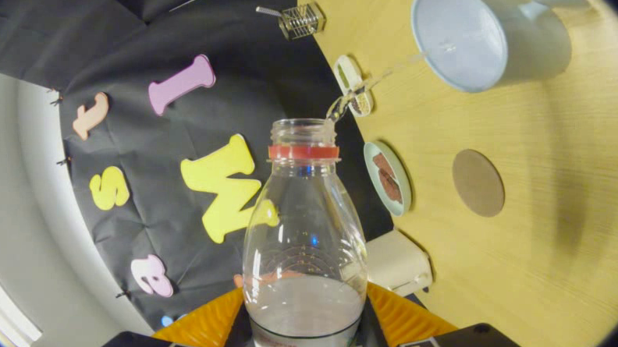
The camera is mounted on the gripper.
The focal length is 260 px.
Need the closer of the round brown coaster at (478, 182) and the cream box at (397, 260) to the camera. The round brown coaster
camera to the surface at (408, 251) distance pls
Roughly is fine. 0.52 m
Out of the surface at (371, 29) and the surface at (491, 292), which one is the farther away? The surface at (371, 29)
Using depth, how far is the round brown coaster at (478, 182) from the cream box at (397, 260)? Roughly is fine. 0.31 m
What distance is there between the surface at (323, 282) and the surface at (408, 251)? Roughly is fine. 0.51 m
